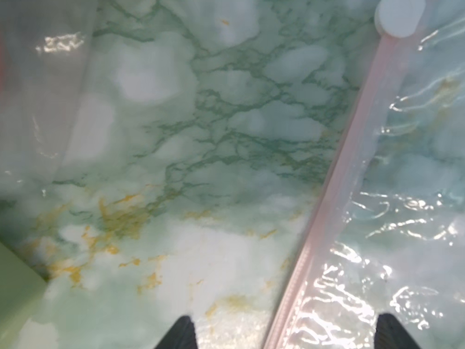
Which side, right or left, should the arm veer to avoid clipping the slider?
left
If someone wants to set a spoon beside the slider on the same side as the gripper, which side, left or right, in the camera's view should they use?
left
